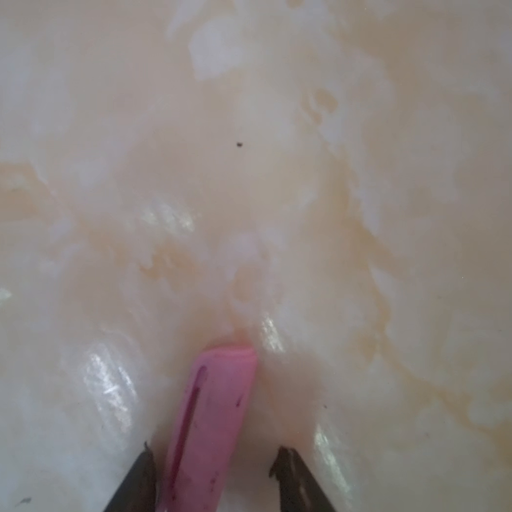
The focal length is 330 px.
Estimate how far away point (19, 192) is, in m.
0.092
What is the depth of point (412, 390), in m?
0.095
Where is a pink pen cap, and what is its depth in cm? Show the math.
Position in the image: (212, 409)
Edges: (170, 444), (229, 461)
Size in the image = sqrt((229 - 170)**2 + (461 - 444)**2) = 61 px
Actual size ~ 1.7 cm
Depth = focal length * actual size / size in the image = 330 * 1.7 / 61 = 9.2 cm
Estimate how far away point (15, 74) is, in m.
0.090
